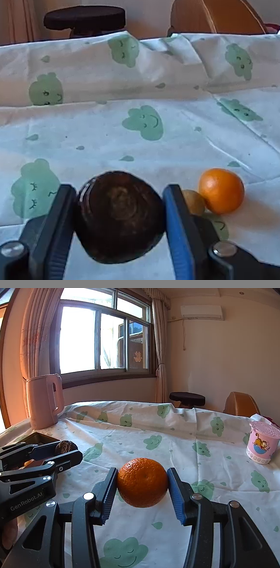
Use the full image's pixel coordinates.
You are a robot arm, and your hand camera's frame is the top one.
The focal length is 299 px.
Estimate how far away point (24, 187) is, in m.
0.24
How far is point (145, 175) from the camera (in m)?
0.25
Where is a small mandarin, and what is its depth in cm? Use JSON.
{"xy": [221, 189], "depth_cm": 20.2}
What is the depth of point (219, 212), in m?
0.20
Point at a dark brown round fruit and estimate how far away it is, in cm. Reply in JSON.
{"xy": [120, 215], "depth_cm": 10.6}
